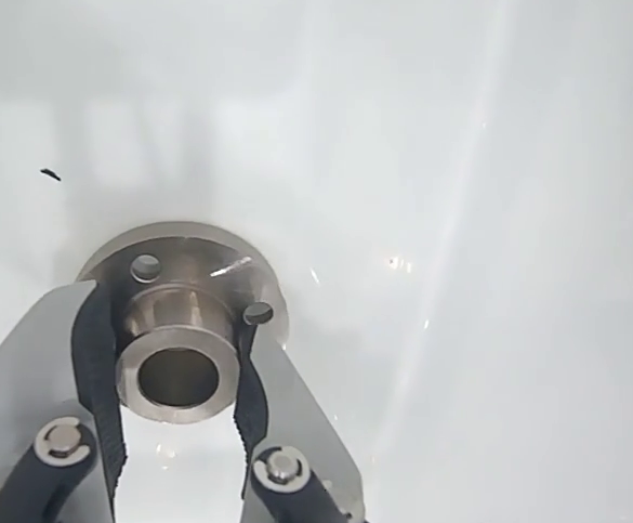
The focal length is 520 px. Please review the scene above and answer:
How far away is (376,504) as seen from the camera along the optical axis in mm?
188

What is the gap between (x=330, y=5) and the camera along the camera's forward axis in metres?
0.108

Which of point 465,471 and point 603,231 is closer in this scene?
point 603,231

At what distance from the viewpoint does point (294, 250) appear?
0.130m

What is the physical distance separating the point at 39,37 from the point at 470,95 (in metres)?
0.088

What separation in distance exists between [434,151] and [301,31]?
0.129ft

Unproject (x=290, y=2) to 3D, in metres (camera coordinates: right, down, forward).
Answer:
(-0.005, -0.048, 0.105)

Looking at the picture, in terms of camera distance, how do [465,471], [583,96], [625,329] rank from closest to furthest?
[583,96] → [625,329] → [465,471]

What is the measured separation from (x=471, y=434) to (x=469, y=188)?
0.086 metres

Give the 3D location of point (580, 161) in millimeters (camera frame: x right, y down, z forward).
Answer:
(58, -21, 137)

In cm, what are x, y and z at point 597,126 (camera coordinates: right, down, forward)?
(5.9, -2.8, 13.3)

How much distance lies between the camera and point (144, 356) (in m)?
0.114

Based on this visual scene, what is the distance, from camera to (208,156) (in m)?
0.114

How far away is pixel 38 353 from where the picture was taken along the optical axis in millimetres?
90

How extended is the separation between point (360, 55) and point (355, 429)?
4.19 inches

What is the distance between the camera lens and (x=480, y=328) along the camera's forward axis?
0.155 metres

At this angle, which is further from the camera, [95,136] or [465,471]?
[465,471]

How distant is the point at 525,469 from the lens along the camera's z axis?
0.193m

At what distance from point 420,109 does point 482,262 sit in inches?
1.72

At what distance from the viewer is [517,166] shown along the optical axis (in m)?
0.133

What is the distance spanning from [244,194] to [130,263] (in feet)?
0.099

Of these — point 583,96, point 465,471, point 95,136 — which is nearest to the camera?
point 95,136
